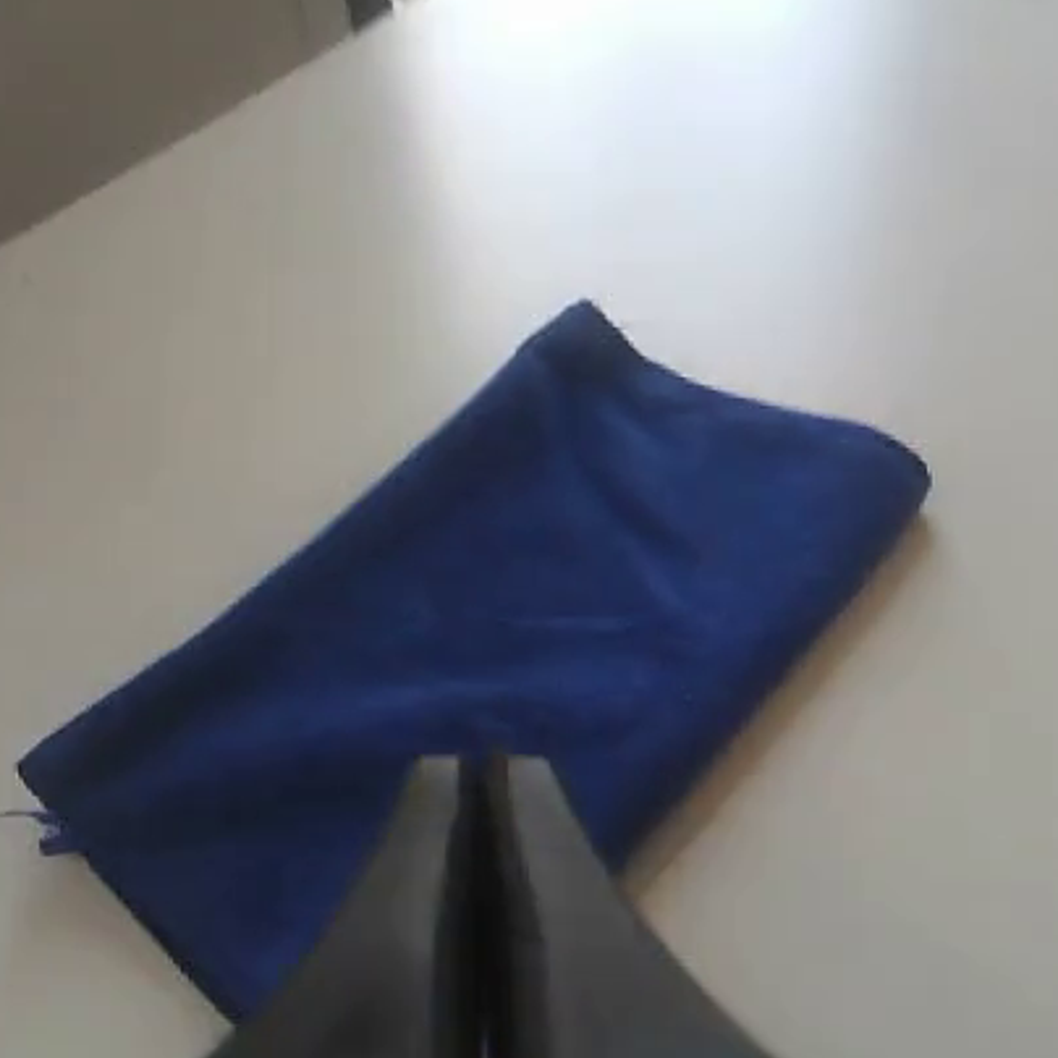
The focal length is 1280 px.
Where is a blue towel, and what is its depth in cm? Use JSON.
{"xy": [598, 566], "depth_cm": 46.2}
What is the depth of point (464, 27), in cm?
82.1
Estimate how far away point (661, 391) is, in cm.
52.3
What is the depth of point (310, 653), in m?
0.447
